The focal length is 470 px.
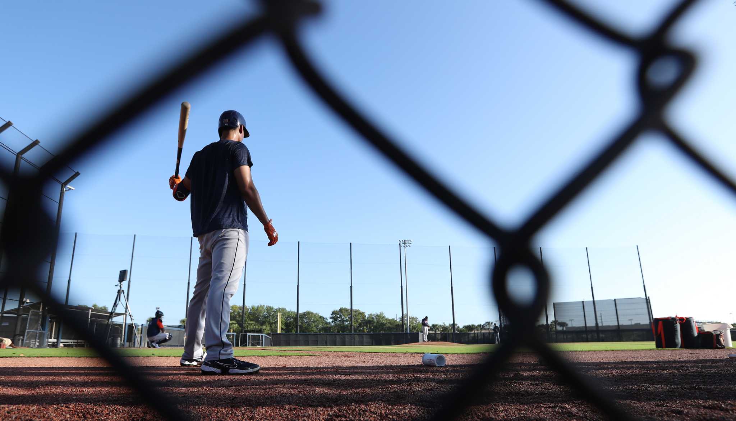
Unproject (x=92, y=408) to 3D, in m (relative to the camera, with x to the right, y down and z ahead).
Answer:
(-0.98, 0.71, 1.67)

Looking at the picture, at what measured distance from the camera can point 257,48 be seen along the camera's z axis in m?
0.56

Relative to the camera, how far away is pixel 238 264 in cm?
281

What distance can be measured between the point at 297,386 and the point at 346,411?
735 mm

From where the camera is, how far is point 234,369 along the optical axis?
2.68 meters

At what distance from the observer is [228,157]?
2666mm

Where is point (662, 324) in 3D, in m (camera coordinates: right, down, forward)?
(5.55, 2.14, 8.82)

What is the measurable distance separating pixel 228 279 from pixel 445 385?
1.35 m

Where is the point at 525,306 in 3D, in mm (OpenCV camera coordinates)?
(189, 115, 562)

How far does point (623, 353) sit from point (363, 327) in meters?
18.5

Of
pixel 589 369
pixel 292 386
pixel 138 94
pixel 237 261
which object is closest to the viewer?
pixel 138 94

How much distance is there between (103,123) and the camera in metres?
0.52

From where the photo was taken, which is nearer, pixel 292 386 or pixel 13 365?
pixel 292 386

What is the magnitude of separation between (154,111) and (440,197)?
37 cm

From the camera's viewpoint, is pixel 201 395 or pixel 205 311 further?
pixel 205 311

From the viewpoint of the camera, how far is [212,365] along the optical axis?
8.76 feet

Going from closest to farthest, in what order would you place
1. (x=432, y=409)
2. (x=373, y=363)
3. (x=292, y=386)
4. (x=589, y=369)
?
(x=432, y=409), (x=292, y=386), (x=589, y=369), (x=373, y=363)

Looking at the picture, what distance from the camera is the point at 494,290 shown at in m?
0.56

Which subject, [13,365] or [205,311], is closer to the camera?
[205,311]

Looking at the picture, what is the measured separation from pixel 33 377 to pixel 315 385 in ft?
5.62

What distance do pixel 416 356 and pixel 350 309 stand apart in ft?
51.8

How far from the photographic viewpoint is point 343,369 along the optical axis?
12.2 feet

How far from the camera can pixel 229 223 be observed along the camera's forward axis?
2746 mm
